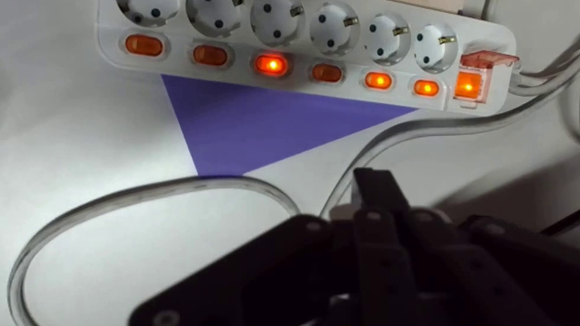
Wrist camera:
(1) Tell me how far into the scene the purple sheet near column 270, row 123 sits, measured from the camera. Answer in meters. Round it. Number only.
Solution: 0.35
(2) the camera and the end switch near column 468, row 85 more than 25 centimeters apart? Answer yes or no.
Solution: Yes
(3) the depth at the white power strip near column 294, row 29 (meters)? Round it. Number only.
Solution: 0.31
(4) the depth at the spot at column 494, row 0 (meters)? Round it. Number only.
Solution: 0.37
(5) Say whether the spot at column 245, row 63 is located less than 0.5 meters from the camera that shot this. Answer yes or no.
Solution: Yes
